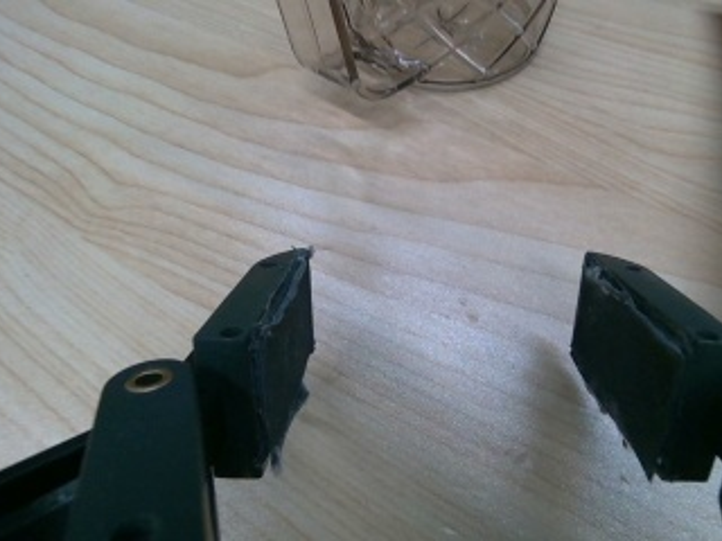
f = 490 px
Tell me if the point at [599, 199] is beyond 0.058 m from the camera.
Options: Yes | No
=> Yes
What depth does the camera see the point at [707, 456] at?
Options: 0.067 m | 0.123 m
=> 0.067 m
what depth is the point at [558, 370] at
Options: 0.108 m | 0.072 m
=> 0.108 m
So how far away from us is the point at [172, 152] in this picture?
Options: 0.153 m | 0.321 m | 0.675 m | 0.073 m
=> 0.153 m
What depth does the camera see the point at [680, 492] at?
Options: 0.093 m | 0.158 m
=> 0.093 m
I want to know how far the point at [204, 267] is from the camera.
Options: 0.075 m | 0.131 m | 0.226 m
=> 0.131 m
